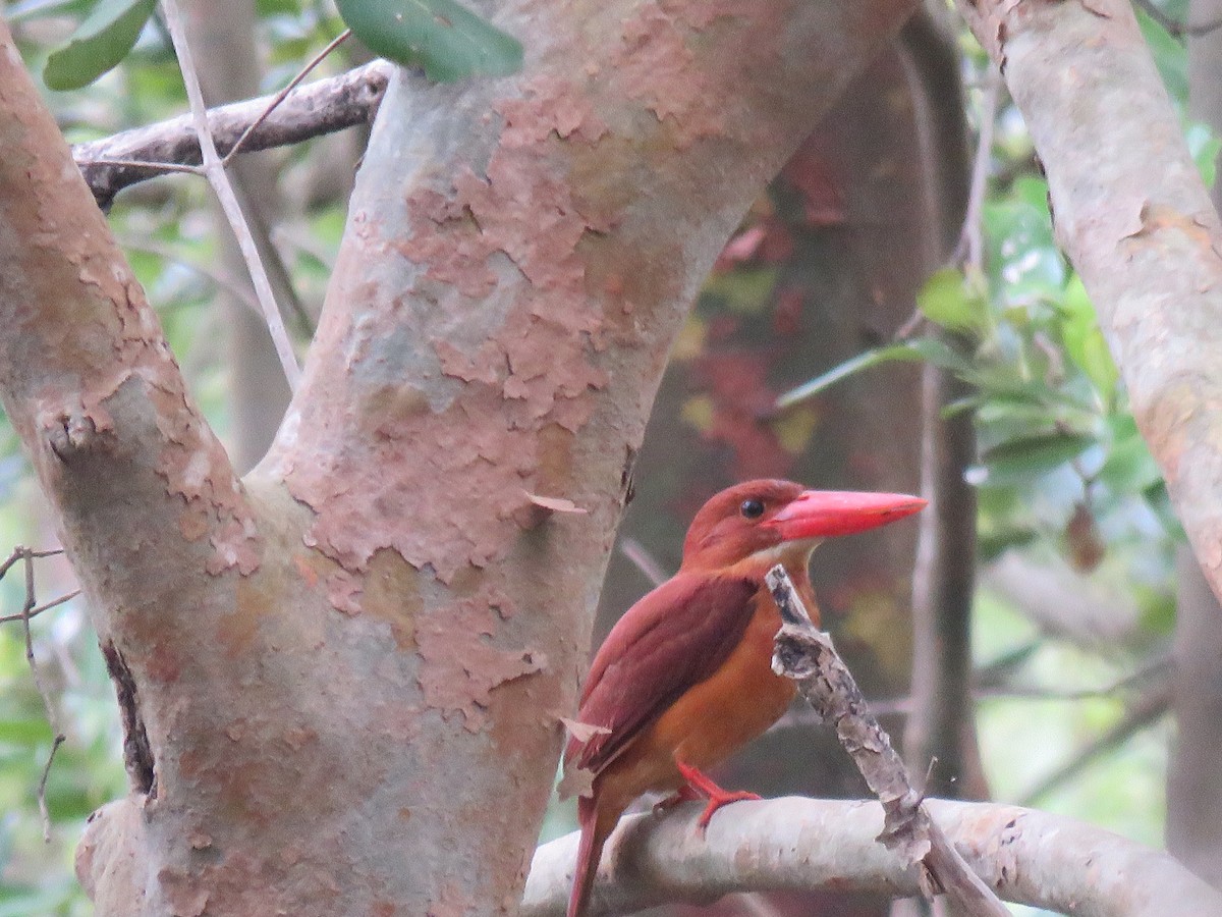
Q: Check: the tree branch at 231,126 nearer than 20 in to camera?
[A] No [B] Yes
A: A
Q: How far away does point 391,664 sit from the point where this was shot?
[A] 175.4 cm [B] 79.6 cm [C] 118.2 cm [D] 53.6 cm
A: B
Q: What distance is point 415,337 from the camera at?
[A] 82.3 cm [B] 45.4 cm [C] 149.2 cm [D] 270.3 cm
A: A
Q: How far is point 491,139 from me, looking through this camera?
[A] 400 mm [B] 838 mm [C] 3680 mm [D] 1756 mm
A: B
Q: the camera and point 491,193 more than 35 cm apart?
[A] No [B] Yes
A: B
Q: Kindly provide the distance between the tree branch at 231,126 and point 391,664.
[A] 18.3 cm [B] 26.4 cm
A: B
